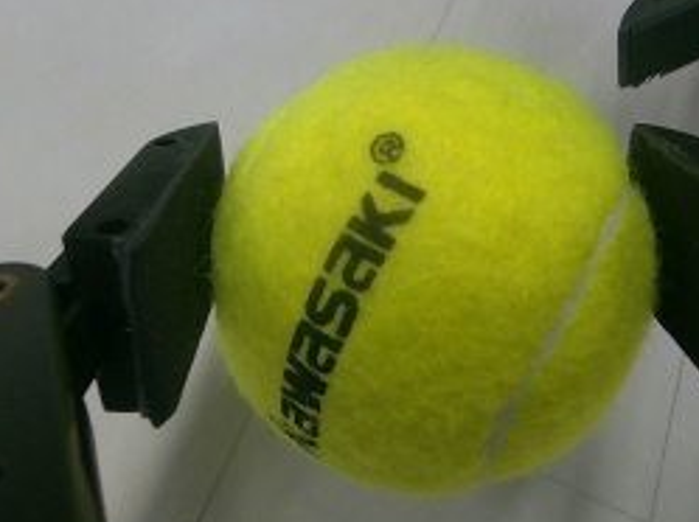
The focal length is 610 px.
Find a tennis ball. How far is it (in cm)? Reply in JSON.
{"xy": [430, 245], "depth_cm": 6.1}
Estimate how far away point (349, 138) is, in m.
0.066
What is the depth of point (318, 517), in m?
0.123
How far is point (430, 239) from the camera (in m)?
0.061
